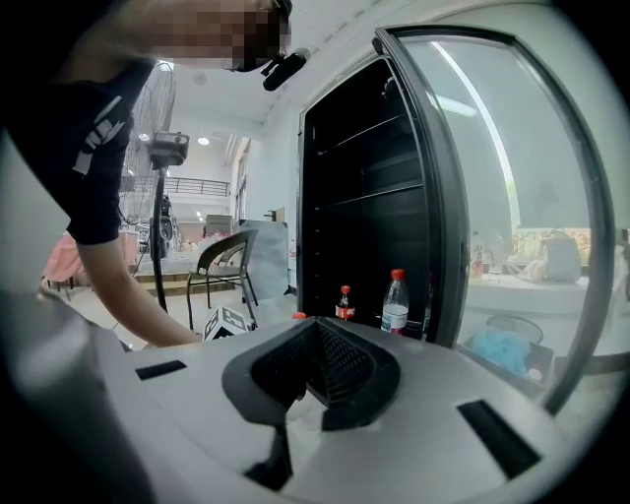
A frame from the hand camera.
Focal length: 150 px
- Distance (the spot at <201, 308>, the spot at <236, 148>) (metres): 6.38
- the spot at <236, 148> range from camera (metres): 4.90
- the spot at <200, 192>/the spot at <201, 308> closer to camera: spot at <201, 308>
- the spot at <242, 135> or the spot at <225, 300> farther away: spot at <242, 135>
- farther object (the spot at <299, 272> | the spot at <283, 273>): spot at <283, 273>
- 3D dist the spot at <299, 272> to the spot at <225, 300> (metres): 1.44
